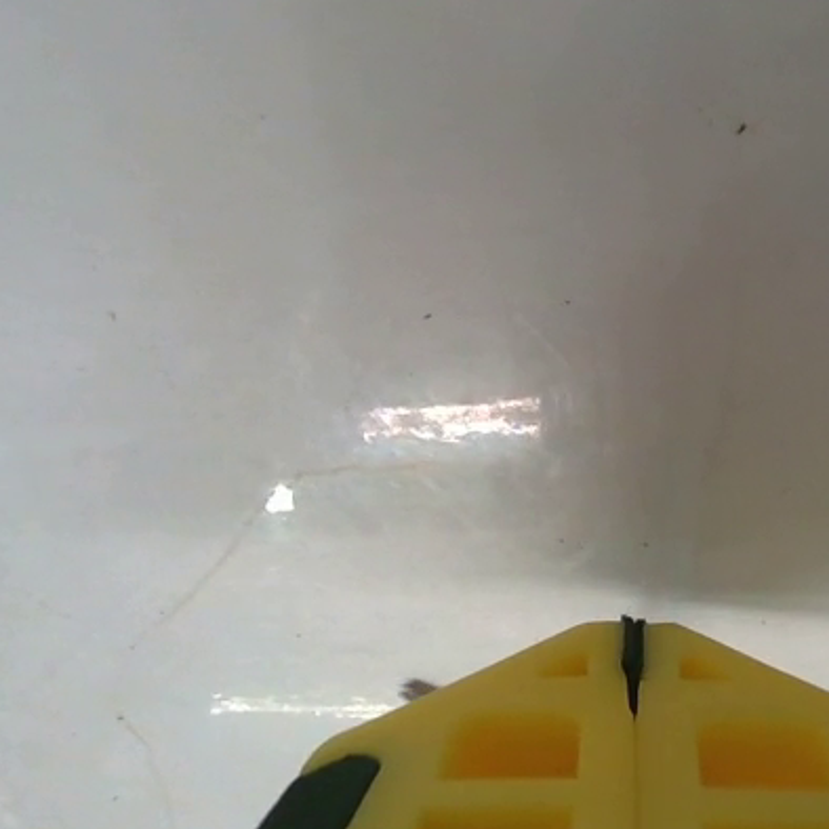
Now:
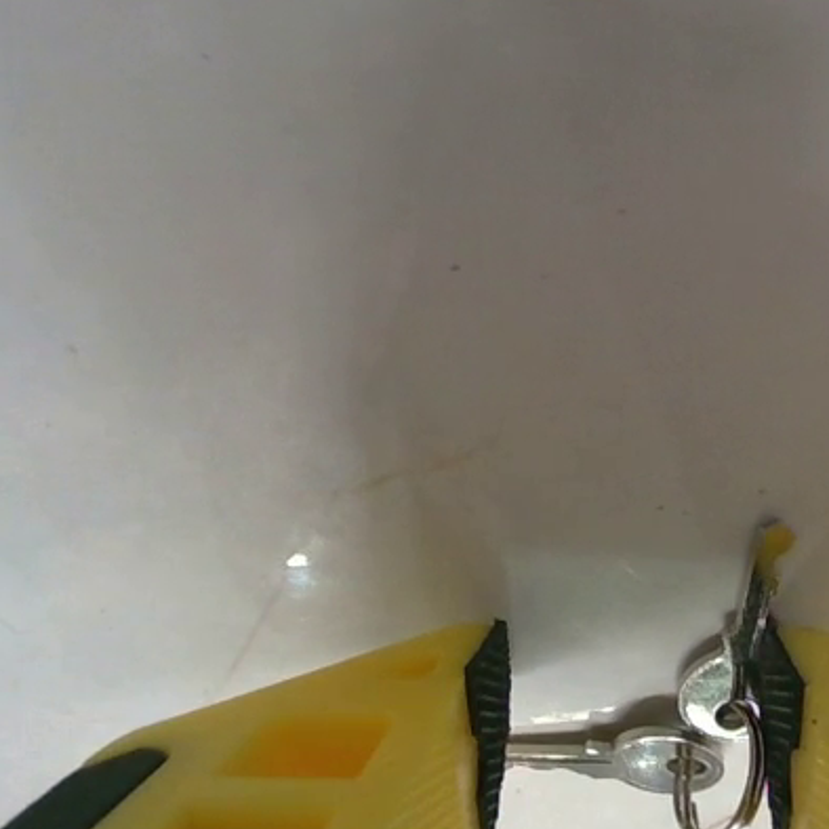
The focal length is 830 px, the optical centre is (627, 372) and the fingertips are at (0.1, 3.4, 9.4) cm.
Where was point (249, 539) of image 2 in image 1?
[221, 494]
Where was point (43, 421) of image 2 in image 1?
[76, 364]
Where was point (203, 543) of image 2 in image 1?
[183, 490]
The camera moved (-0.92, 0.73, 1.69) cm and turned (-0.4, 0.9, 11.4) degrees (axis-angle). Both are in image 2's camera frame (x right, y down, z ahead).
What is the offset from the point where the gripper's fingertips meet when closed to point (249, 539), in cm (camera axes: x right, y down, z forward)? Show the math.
In image 1: (221, 494)
Lens distortion: small
With the camera's turn undone = (221, 494) rotated by (0.4, -0.9, -11.4) degrees = (237, 569)
Disparity in y = 569 - 539 = 30 px
Pixels from centre = 569 - 372 = 197 px
Depth = (focal length * move down - pixels from centre * move ahead) / disparity = (830 * 0.73 - 197 * 1.69) / 30 = (605.9 - 332.93) / 30 = 272.97 / 30 = 9.1 cm
Right of the camera = (x - centre x) * depth / focal length = (249 - 627) * 9.1 / 830 = -4.1 cm
Down from the camera = (y - centre y) * depth / focal length = (539 - 372) * 9.1 / 830 = 1.8 cm
Offset = (right, down, depth) - fingertips = (-4.1, 1.8, 9.1) - (0.1, 3.4, 9.4) = (-4.2, -1.6, -0.3) cm
Between the fingers? maybe
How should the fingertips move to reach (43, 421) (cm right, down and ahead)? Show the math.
In image 1: (76, 364)
Lens distortion: small
With the camera's turn undone = (76, 364) rotated by (0.4, -0.9, -11.4) degrees = (66, 470)
Disparity in y = 470 - 421 = 49 px
Pixels from centre = 470 - 372 = 98 px
Depth = (focal length * move down - pixels from centre * move ahead) / disparity = (830 * 0.73 - 98 * 1.69) / 49 = (605.9 - 165.62) / 49 = 440.28 / 49 = 9.0 cm
Right of the camera = (x - centre x) * depth / focal length = (43 - 627) * 9.0 / 830 = -6.3 cm
Down from the camera = (y - centre y) * depth / focal length = (421 - 372) * 9.0 / 830 = 0.5 cm
Offset = (right, down, depth) - fingertips = (-6.3, 0.5, 9.0) - (0.1, 3.4, 9.4) = (-6.4, -2.9, -0.4) cm
Between the fingers? no
